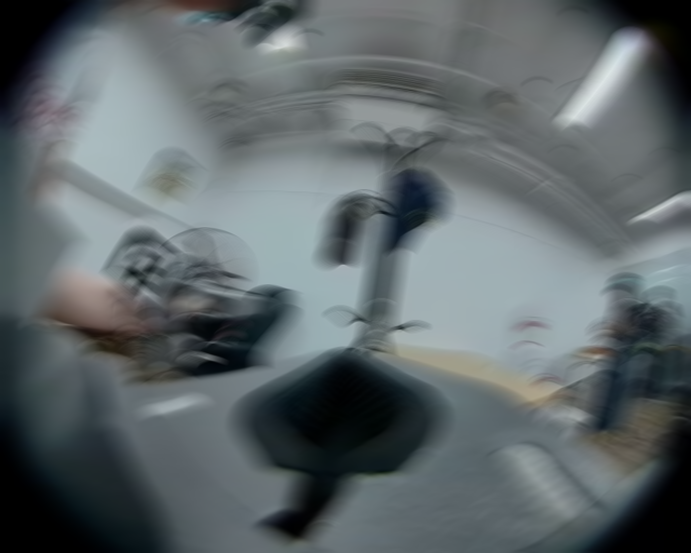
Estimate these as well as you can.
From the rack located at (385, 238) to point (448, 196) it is 1.68 m.
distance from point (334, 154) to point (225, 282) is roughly 1.85 m
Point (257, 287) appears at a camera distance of 1.50 m.
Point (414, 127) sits 1.24 m from the camera.
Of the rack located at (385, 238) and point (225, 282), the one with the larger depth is point (225, 282).
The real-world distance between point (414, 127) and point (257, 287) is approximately 2.24 m.
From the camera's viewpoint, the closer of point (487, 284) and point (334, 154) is point (487, 284).
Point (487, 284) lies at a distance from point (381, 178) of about 1.59 m.
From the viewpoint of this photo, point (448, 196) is 1.55 m away.
